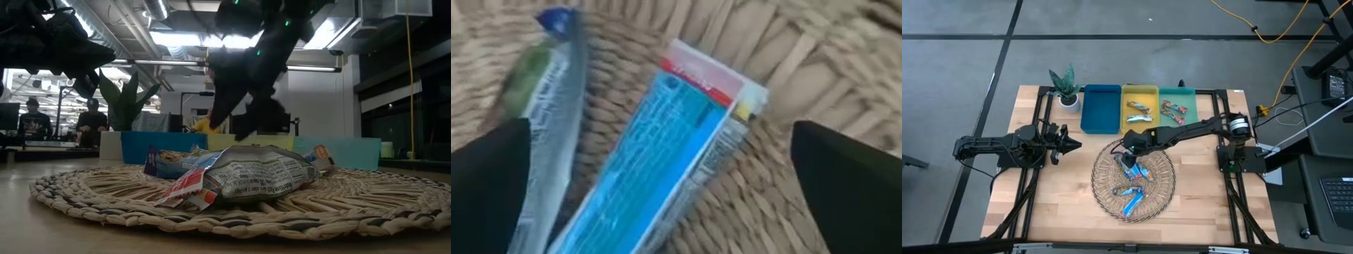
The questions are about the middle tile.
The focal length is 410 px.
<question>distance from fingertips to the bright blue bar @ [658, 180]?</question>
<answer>1.6 in.</answer>
